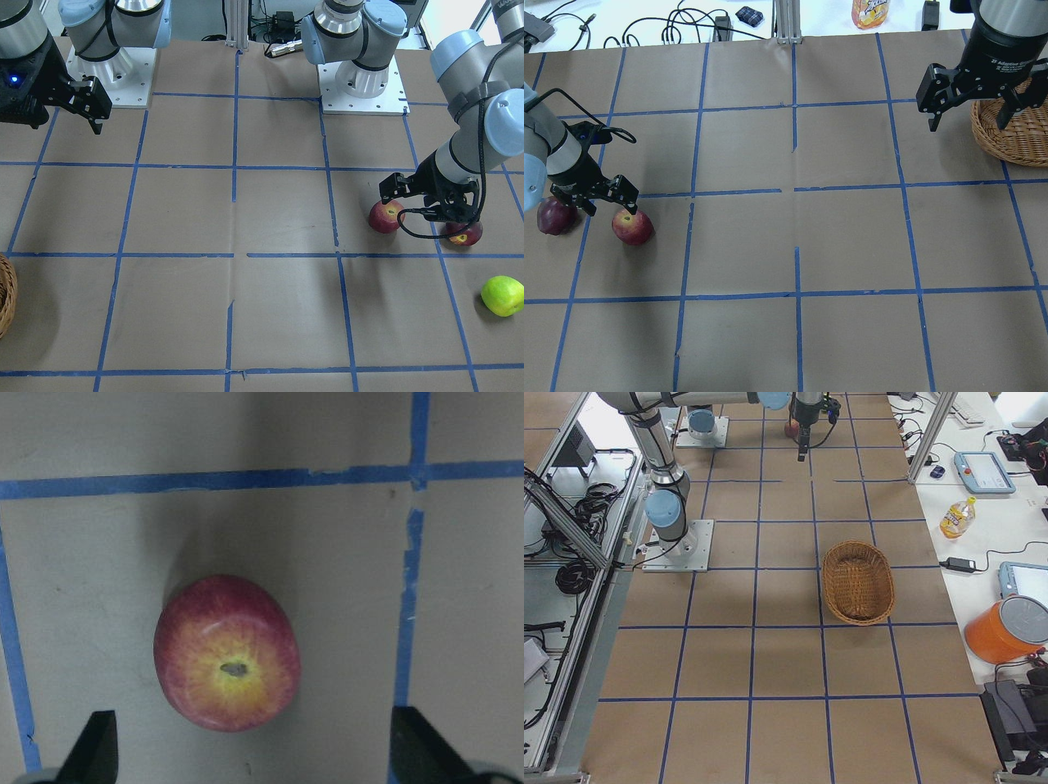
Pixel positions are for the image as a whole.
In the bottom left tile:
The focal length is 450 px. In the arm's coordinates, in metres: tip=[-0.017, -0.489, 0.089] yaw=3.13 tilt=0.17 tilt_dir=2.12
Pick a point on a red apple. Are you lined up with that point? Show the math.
Red apple: at (227, 651)
Where the gripper would land: (233, 650)
Gap right in the image: about -0.002 m
Gap up in the image: about 0.000 m
Image right, in the arm's axes = (cos(yaw), sin(yaw)) = (cos(3.13), sin(3.13)) = (-1.000, 0.012)
Image up, in the arm's axes = (-sin(yaw), cos(yaw)) = (-0.012, -1.000)
Move = gap right * image right + gap up * image up = -0.002 * (-1.000, 0.012) + 0.000 * (-0.012, -1.000) = (0.002, 0.000) m
Goal = tip + move = (-0.017, -0.489) + (0.002, 0.000) = (-0.015, -0.489) m
Distance to move = sqrt(0.002^2 + 0.000^2) = 0.002 m
Lined up (within 0.02 m)? 0.002 < 0.02, so yes
